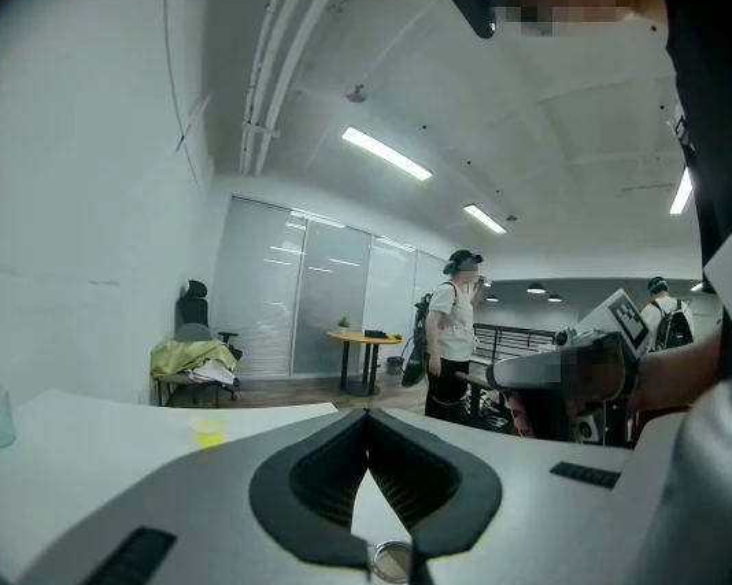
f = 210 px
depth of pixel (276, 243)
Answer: 2.47 metres
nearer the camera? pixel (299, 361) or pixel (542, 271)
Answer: pixel (299, 361)
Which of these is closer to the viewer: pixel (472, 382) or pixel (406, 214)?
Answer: pixel (472, 382)
